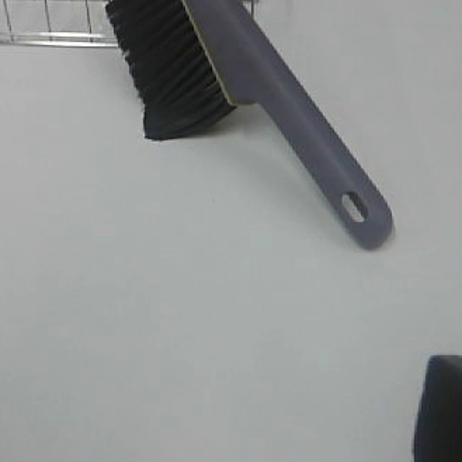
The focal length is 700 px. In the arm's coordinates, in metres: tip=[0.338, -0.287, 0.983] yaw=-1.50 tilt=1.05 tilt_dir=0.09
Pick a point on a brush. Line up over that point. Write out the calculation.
Brush: at (225, 44)
Where the gripper would land: below the image
Error right in the image ≈ 0.031 m
Error up in the image ≈ 0.356 m
Image right, in the arm's axes = (cos(yaw), sin(yaw)) = (cos(-1.50), sin(-1.50)) = (0.071, -0.997)
Image up, in the arm's axes = (-sin(yaw), cos(yaw)) = (0.997, 0.071)
Move = error right × image right + error up × image up = 0.031 × (0.071, -0.997) + 0.356 × (0.997, 0.071) = (0.357, -0.006) m
New position = tip + move = (0.338, -0.287) + (0.357, -0.006) = (0.695, -0.293) m
Length of the move = √(0.357² + (-0.006)²) = 0.357 m
Lined up before moving (within 0.02 m)? 0.357 ≥ 0.02, so no
